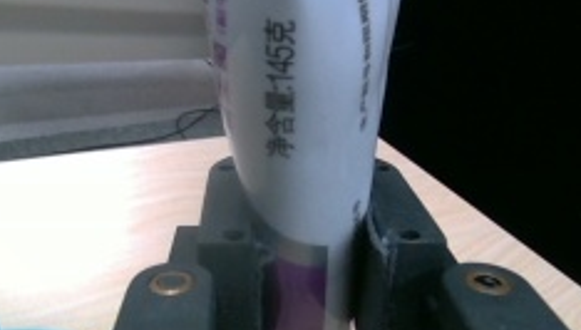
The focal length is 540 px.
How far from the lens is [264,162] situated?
3.05 inches

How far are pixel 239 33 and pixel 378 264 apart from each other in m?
0.039

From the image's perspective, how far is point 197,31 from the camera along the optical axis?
66.00 inches

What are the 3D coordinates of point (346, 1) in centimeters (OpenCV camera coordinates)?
(0.7, -2.1, 6.9)

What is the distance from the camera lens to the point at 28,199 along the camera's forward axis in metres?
0.398

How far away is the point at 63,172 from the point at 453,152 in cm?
106.0

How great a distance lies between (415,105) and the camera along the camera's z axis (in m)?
1.389

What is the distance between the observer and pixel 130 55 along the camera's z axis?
62.16 inches

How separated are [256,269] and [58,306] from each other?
29.3 cm

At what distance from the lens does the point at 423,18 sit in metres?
1.345

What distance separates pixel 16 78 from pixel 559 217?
4.729 ft

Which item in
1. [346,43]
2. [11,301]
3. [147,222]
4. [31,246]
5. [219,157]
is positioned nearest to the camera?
[346,43]

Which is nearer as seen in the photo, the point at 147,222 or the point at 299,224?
the point at 299,224

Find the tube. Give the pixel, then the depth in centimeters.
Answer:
(306, 53), 6.9 centimeters

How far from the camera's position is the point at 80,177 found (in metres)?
0.439

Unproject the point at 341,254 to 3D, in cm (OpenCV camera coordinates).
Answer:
(0.8, 1.4, 8.5)

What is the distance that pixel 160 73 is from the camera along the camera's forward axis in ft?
5.939

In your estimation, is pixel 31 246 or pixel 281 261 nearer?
pixel 281 261
